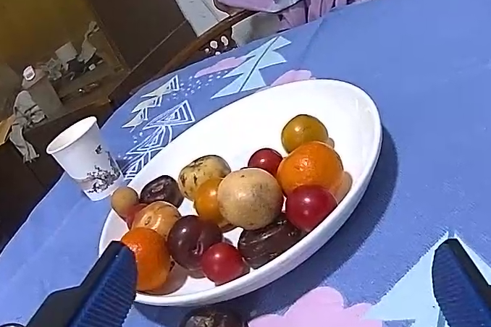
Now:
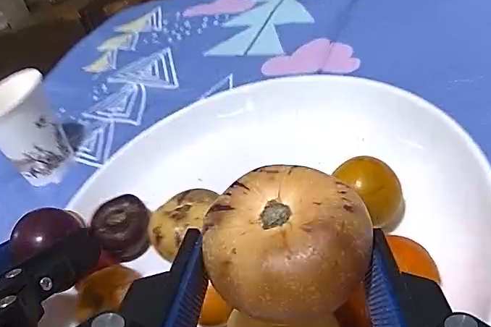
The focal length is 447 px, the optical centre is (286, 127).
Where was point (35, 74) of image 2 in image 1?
[92, 119]
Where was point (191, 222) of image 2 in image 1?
[203, 169]
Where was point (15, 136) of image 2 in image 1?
[80, 161]
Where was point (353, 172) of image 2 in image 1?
[294, 124]
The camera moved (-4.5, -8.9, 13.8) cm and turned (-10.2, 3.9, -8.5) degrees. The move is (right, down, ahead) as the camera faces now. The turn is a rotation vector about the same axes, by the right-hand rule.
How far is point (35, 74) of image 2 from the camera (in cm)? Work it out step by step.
In image 1: (92, 119)
Lens distortion: too large to triangulate
Estimated depth ≈ 33.9 cm
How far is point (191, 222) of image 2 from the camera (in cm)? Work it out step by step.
In image 1: (203, 169)
Lens distortion: small
With the camera's turn undone = (203, 169) rotated by (10.2, -3.9, 8.5) degrees = (171, 74)
Parallax in y = 74 - 222 = -148 px
Pixels from centre = 74 - 127 = -53 px
Depth = (focal length · move down - pixels from centre · move ahead) / parallax = (447 · (-8.9) - (-53) · 13.8) / (-148) = (-3978.3 - (-731.4)) / (-148) = -3246.9 / (-148) = 21.9 cm
